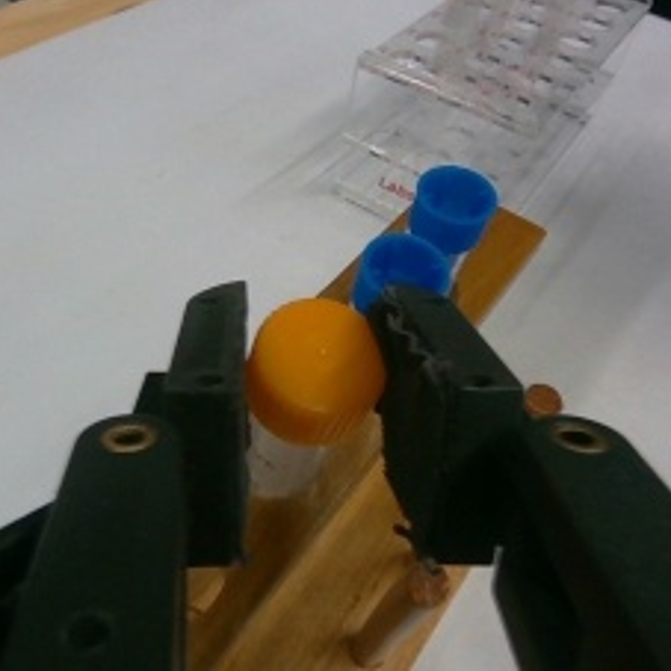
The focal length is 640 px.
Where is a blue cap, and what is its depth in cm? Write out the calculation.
Location: (456, 193)
Endpoints: (418, 186), (484, 226)
Span in the image = sqrt((484 - 418)^2 + (226 - 186)^2) = 77 px
Physical span ≈ 1.4 cm
Distance from the camera = focal length * physical span / span in the image = 640 * 1.4 / 77 = 11.6 cm
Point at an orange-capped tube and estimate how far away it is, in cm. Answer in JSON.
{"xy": [311, 368], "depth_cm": 8.7}
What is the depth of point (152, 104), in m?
0.362
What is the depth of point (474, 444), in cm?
6.9
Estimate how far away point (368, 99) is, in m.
0.370
